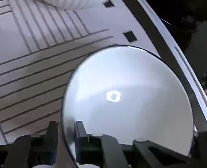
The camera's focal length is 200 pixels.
Please compare point [175, 142] and point [13, 64] and say which is nearer to the camera. Between point [13, 64] and point [175, 142], the nearer to the camera turns out to be point [175, 142].
Please compare the wide white bowl near [129, 102] and point [135, 4] and say which is nearer to the camera. Between point [135, 4] and the wide white bowl near [129, 102], the nearer to the camera turns out to be the wide white bowl near [129, 102].
Please compare point [22, 32] and point [179, 111] and say which is nearer to the camera. Between point [179, 111] and point [22, 32], the nearer to the camera turns out to be point [179, 111].
what depth is point [118, 112] at Seen from the camera, point [118, 112] lies at a depth of 18.1 cm.
From the camera's point of view, is point [121, 105] more than 40 cm away? no
Find the distance between point [13, 64] and the wide white bowl near [129, 102]. The wide white bowl near [129, 102] lies at a distance from point [13, 64] of about 11.9 cm.
